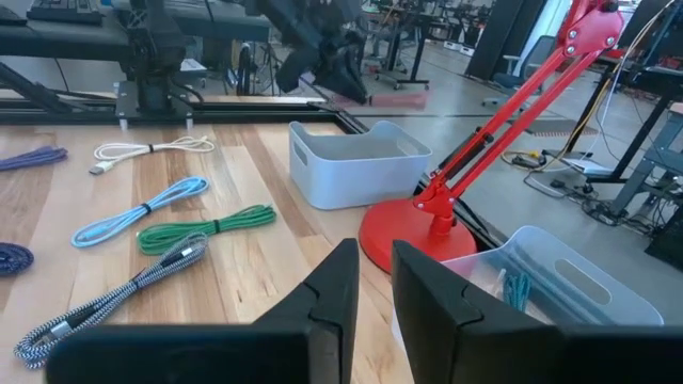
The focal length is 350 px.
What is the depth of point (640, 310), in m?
0.314
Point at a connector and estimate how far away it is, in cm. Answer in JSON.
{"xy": [102, 165], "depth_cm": 48.6}
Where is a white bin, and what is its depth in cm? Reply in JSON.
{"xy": [352, 170], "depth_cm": 45.4}
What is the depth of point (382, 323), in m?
0.340
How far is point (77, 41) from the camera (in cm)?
86.0
